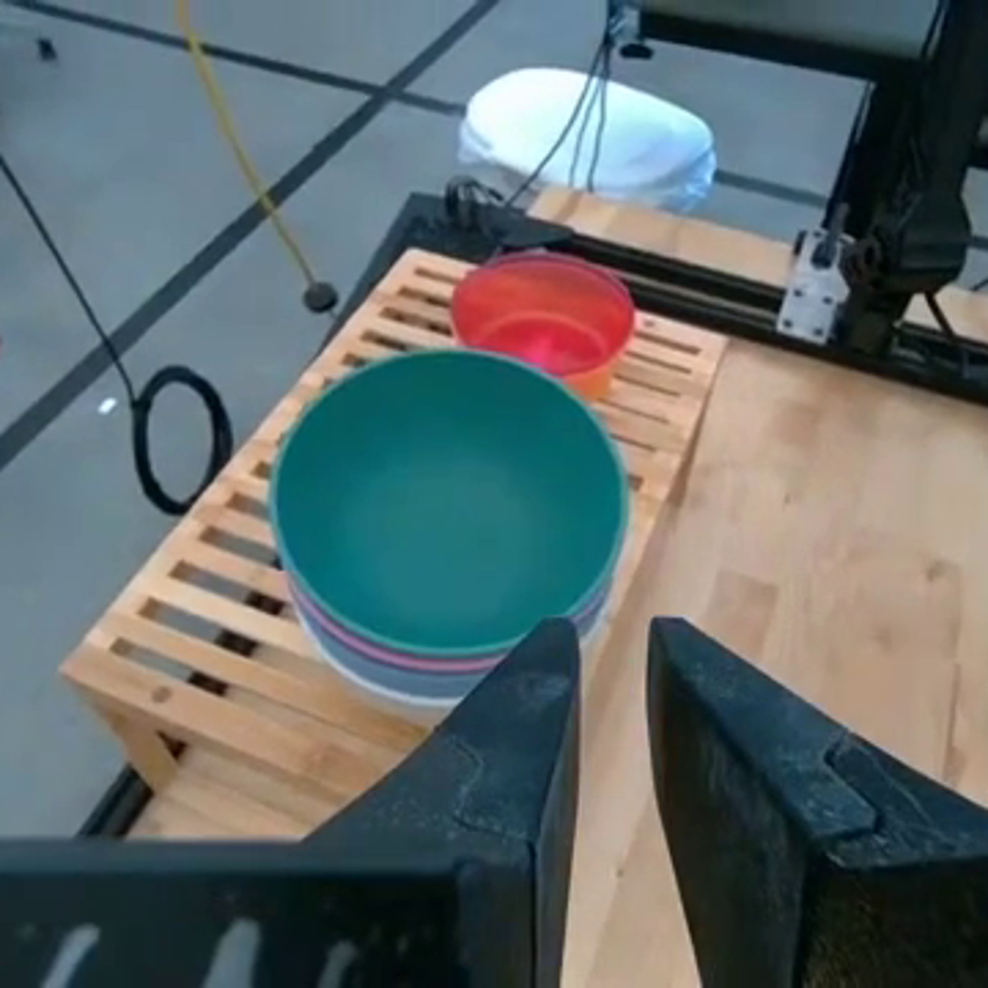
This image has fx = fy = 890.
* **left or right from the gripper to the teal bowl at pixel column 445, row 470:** left
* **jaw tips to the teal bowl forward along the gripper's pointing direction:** 12.4 inches
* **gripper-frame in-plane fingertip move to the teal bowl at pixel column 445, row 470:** left by 2.4 inches, down by 3.1 inches
